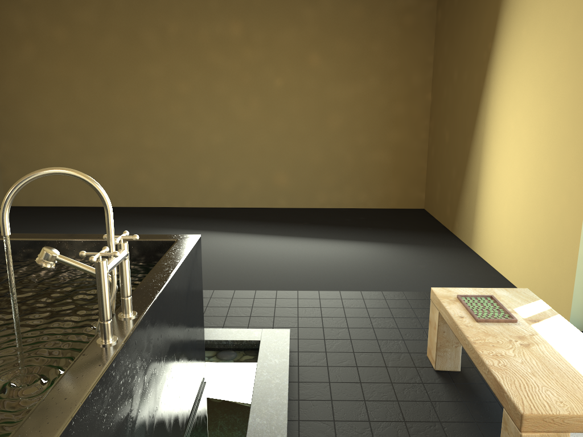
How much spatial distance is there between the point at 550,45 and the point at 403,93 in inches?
117

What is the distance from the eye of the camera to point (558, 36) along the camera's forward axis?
3227 mm

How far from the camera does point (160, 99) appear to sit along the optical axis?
249 inches

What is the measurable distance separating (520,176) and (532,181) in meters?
0.19

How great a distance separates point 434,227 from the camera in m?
5.62

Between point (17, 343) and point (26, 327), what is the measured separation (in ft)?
1.32

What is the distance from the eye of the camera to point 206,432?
2.12m

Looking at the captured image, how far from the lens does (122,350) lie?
1.31 metres

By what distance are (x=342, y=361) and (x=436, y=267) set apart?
1.84 m

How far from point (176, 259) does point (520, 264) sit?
110 inches

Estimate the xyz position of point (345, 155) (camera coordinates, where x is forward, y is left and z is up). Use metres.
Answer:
(6.44, -0.69, 0.71)

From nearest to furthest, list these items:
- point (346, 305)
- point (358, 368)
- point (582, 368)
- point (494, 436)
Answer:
1. point (582, 368)
2. point (494, 436)
3. point (358, 368)
4. point (346, 305)

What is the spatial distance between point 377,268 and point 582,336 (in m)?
2.14

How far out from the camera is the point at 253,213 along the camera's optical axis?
629 cm

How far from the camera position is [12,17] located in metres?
6.13

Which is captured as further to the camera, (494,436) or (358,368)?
(358,368)

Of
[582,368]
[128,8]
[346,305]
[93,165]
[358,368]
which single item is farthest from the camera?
[93,165]

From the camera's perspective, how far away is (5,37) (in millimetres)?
6177

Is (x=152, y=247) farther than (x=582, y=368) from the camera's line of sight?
Yes

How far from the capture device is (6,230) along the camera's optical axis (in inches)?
48.9

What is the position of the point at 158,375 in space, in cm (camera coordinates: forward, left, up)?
(167, 44, -54)

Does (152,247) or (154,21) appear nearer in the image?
(152,247)

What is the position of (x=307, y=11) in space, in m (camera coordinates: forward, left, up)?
(6.08, -0.19, 2.40)
